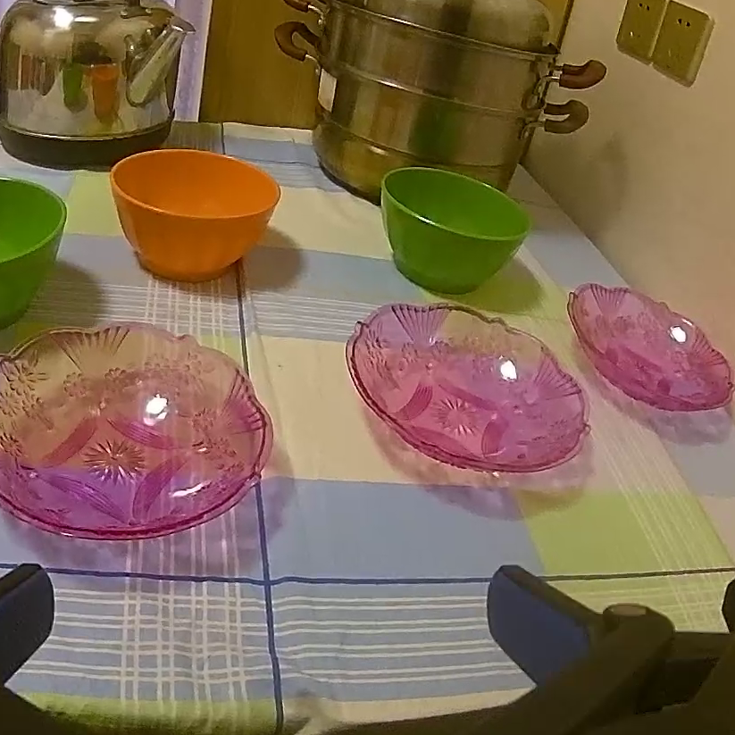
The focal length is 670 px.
(1) Shooting from very close at one fixed distance, which of the orange bowl at (196, 223) or the steel kettle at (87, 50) would need more photos stitched together to cover all of it?
Solution: the steel kettle
(2) If the image were flipped top to bottom before planning, on which side, left or right, would the orange bowl at (196, 223) appear?
Solution: left
(3) Should someone behind the camera, looking the same way, grab the steel kettle with their left or right hand if they want to reach across their body?
Solution: right
(4) Swinging the camera right or left would put the steel kettle farther from the centre of view. Which is it?
Solution: right
(5) If you need the longer item, which of the steel kettle or the orange bowl at (196, 223) should you not choose?
Solution: the orange bowl
